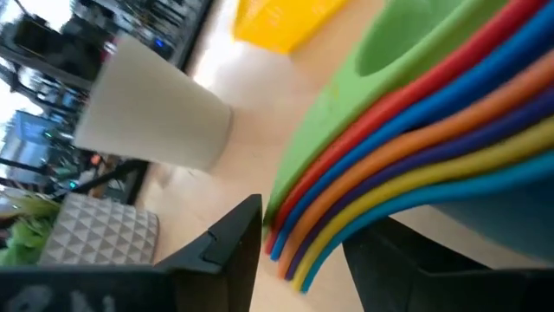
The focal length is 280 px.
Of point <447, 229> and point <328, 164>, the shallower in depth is point <328, 164>.
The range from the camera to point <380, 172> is 6.8 centimetres.
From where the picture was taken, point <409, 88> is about 6.1 centimetres away.
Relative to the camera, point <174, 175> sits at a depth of 45.5 centimetres.
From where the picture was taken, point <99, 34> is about 43.4 centimetres away.
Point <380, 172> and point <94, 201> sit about 43.6 centimetres from each other.
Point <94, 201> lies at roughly 39.4 centimetres from the camera.
